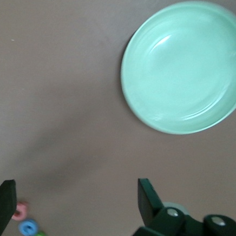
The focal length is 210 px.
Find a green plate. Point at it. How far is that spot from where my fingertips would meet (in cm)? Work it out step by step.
Where the fingertips would meet: at (76, 183), depth ≈ 16.4 cm
Green plate: at (187, 66), depth ≈ 33.8 cm
Ahead = object depth − fingertip depth = 33.8 − 16.4 = 17.4 cm
Right of the fingertips ≈ 16.9 cm
Down from the fingertips ≈ -12.6 cm
Straight-line distance = √(ahead² + right² + down²) = √(17.4² + 16.9² + (-12.6)²) = 27.3 cm
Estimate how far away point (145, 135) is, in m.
0.36
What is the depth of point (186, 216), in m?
0.10
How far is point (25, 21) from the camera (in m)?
0.33
